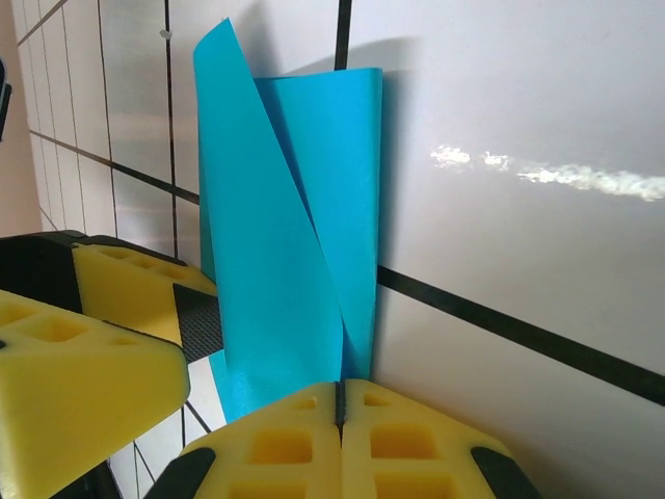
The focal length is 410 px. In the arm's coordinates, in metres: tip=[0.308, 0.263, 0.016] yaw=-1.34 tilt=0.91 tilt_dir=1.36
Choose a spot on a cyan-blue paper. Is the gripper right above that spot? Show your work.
Cyan-blue paper: at (289, 146)
Spot straight below the gripper: (361, 396)
Offset right in the image ≈ -0.014 m
Offset up in the image ≈ 0.059 m
Image right, in the arm's axes = (cos(yaw), sin(yaw)) = (cos(-1.34), sin(-1.34)) = (0.229, -0.973)
Image up, in the arm's axes = (-sin(yaw), cos(yaw)) = (0.973, 0.229)
Move = offset right × image right + offset up × image up = -0.014 × (0.229, -0.973) + 0.059 × (0.973, 0.229) = (0.054, 0.027) m
New position = tip + move = (0.308, 0.263) + (0.054, 0.027) = (0.362, 0.290) m
Length of the move = √(0.054² + 0.027²) = 0.060 m
Lined up (within 0.02 m)? 0.060 ≥ 0.02, so no
